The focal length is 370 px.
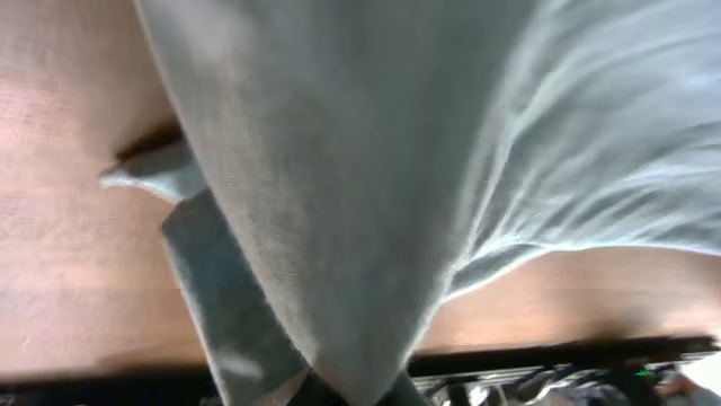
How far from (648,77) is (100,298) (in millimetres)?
290

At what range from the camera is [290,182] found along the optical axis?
4.96 inches

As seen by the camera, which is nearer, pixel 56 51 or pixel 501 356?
pixel 56 51

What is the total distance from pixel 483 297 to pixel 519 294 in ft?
0.10

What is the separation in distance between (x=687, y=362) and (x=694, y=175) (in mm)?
473

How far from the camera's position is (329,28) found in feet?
0.35

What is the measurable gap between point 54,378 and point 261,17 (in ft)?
1.06

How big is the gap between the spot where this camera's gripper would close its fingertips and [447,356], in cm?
32.5

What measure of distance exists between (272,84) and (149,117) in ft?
0.15

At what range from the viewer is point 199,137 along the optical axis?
12.6 cm

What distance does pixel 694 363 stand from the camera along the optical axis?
20.23 inches

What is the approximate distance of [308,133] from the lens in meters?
0.13

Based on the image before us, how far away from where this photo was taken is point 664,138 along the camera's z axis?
0.18 meters

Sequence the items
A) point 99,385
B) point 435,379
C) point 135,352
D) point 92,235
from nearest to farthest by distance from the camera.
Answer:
point 92,235 < point 135,352 < point 99,385 < point 435,379

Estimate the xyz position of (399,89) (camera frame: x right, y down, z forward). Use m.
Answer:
(0.013, -0.040, 0.127)

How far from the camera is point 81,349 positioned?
0.25 meters

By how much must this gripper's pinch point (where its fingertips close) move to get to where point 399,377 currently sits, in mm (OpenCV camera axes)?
(7, -4, -32)

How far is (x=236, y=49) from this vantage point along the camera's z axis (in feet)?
0.36

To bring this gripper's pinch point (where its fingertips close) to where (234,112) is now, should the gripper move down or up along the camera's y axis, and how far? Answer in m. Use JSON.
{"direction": "up", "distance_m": 0.064}

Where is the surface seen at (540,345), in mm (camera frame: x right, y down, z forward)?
(202, 160, 412)

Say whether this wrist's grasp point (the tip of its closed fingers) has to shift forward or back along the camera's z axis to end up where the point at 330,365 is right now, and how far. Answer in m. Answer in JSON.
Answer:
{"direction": "back", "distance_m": 0.029}

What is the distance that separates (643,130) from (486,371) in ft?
1.01

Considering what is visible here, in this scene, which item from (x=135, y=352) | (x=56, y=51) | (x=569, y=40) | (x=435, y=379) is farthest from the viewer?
(x=435, y=379)

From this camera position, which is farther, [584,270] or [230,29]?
[584,270]

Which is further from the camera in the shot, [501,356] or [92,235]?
[501,356]

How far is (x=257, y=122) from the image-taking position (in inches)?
4.84

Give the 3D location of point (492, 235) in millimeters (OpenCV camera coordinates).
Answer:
(74, 17, 205)
